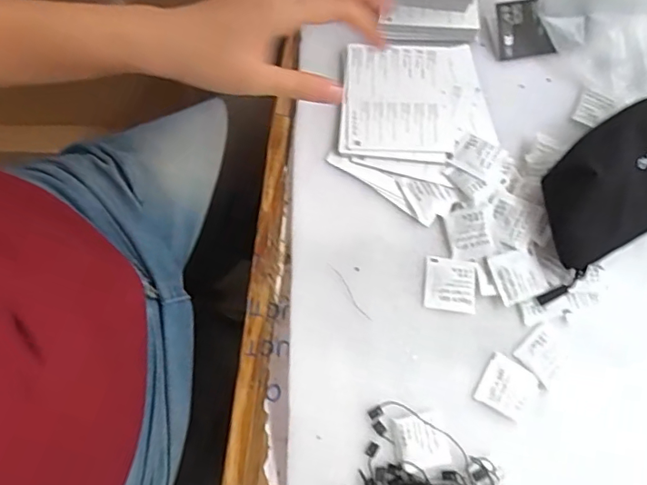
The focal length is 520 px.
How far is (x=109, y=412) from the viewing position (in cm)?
36.3

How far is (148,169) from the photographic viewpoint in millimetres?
476

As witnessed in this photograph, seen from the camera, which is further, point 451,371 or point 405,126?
point 405,126

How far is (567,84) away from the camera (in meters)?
0.491

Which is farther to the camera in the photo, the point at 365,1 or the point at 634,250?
the point at 634,250

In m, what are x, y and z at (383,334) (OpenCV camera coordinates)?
(0.047, 0.072, 0.407)

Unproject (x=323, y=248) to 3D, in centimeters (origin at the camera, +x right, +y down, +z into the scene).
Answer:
(0.0, 0.5, 42.6)

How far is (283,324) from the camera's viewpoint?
0.416m

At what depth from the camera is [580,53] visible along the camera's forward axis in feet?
1.611

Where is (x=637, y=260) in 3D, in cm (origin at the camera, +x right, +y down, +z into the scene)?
(26.1, 1.5, 43.3)

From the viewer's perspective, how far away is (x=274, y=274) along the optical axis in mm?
425

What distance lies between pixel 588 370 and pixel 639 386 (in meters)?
0.049

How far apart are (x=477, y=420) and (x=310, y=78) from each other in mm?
282

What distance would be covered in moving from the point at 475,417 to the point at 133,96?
66.5 cm

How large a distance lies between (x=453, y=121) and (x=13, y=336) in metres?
0.375

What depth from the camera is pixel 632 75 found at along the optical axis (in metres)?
0.480

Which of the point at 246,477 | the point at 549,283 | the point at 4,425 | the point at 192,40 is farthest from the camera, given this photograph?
the point at 549,283

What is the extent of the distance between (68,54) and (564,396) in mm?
443

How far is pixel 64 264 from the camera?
0.368m

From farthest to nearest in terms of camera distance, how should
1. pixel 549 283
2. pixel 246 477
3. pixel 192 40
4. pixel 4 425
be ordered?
pixel 549 283, pixel 246 477, pixel 192 40, pixel 4 425

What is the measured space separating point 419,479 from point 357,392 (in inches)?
3.04

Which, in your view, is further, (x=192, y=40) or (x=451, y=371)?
(x=451, y=371)

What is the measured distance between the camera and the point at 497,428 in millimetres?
400
